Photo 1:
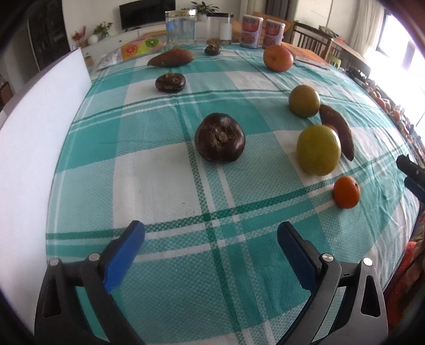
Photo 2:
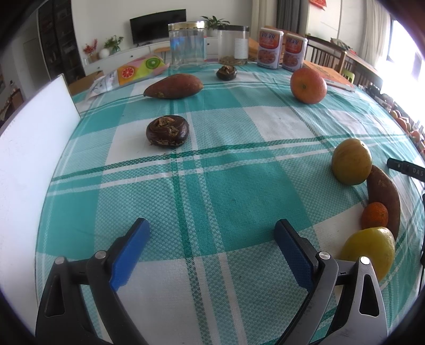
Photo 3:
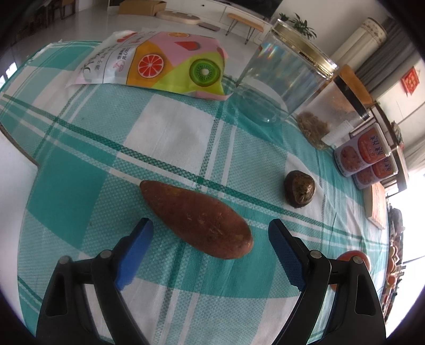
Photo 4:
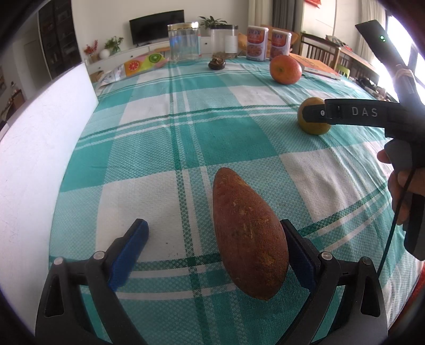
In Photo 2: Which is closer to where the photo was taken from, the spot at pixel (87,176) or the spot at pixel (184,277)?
spot at pixel (184,277)
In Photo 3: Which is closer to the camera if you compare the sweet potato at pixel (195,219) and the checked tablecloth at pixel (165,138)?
sweet potato
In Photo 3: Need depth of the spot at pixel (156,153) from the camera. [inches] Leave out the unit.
5.5
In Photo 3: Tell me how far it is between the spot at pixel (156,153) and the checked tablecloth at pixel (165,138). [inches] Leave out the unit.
0.7
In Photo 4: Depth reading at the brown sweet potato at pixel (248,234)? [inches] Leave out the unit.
3.0
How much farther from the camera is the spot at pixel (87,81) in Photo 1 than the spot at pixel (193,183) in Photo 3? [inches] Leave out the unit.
3.1
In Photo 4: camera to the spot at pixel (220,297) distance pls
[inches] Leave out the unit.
3.3
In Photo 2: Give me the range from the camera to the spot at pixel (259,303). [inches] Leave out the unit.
3.1
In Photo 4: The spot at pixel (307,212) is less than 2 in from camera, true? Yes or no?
No.
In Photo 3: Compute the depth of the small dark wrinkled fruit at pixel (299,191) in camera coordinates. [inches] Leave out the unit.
6.2
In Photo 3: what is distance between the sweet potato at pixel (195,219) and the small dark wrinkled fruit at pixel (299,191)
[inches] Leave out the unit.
4.7
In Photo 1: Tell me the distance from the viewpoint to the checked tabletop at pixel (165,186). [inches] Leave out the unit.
5.4
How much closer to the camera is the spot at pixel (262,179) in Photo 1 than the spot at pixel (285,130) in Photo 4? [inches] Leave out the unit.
1.4
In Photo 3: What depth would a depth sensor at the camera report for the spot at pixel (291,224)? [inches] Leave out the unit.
6.4
